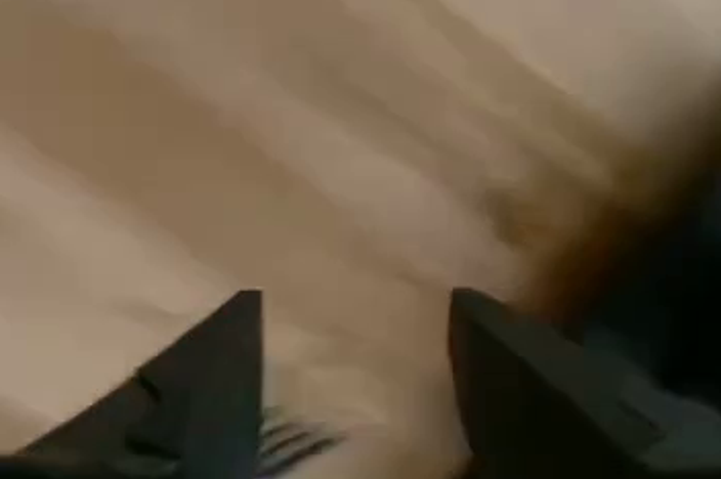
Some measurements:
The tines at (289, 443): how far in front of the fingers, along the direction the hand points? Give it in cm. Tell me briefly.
Depth-wise, along the approach, the tines at (289, 443) lies in front of the fingers by 5.0cm.
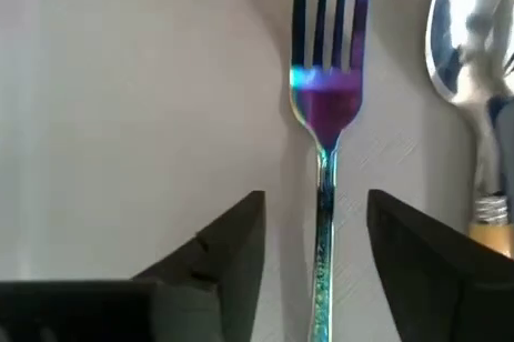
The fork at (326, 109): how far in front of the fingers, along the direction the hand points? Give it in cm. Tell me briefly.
Depth-wise, along the approach, the fork at (326, 109) lies in front of the fingers by 1.6cm.
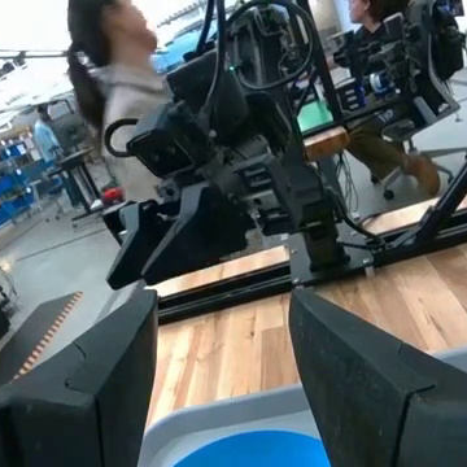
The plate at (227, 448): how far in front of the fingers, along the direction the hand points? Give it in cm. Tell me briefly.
Depth-wise, along the approach, the plate at (227, 448) lies in front of the fingers by 24.0cm.
